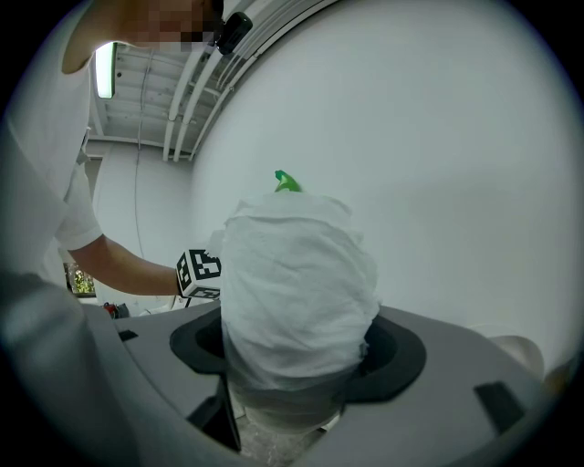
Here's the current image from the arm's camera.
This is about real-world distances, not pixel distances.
The point at <267, 305> lies at a distance from the point at <372, 200> of about 29.9 cm.
The point at <372, 200> has a depth from the camera of 27.5 cm.
Measured from the camera, the closer of the point at <380, 188> and the point at <230, 306> is the point at <230, 306>.
From the point at <380, 188> to the point at <349, 140> it is 14.9 cm.
Along the optical axis, the point at <370, 243> is offset behind the point at <267, 305> by 21.1 cm.
Between the point at <349, 140> and the point at <261, 233>, the one that comes first in depth is the point at <261, 233>.
